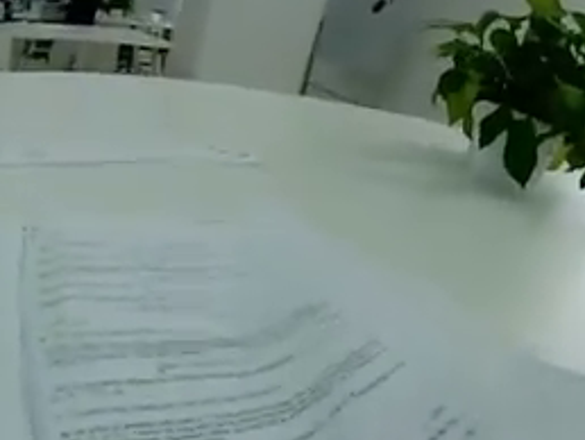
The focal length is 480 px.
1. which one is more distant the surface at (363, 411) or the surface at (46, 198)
The surface at (46, 198) is the farther one.
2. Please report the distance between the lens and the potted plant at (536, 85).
That's 641 millimetres.
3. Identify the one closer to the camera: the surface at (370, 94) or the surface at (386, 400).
the surface at (386, 400)
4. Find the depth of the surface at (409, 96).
It's roughly 3044 millimetres from the lens.
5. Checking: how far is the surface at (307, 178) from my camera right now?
It's roughly 510 millimetres from the lens.
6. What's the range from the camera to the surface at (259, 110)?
The surface at (259, 110) sits about 854 millimetres away.
